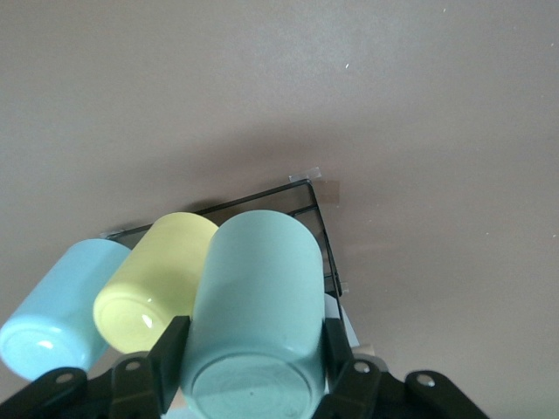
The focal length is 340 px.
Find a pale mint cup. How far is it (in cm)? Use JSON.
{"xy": [253, 362], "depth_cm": 12.3}
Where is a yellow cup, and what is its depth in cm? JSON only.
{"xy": [152, 288], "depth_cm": 19.7}
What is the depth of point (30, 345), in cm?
21.5
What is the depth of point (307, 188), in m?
0.330
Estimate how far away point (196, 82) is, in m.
0.302
